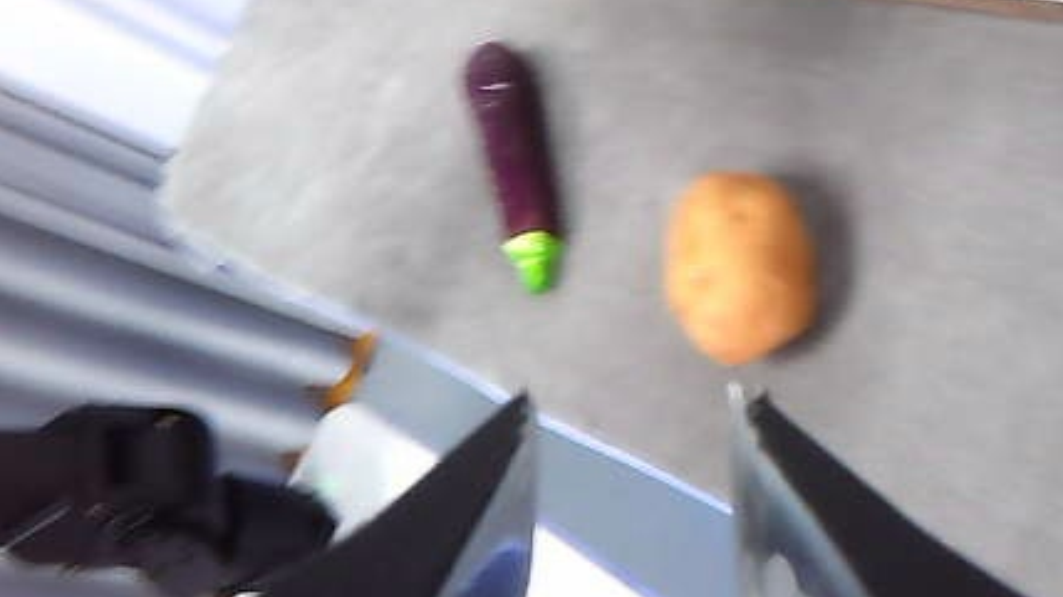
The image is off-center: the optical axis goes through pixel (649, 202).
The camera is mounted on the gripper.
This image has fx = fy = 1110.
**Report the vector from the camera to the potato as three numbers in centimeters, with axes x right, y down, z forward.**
(3.7, 2.5, 47.4)

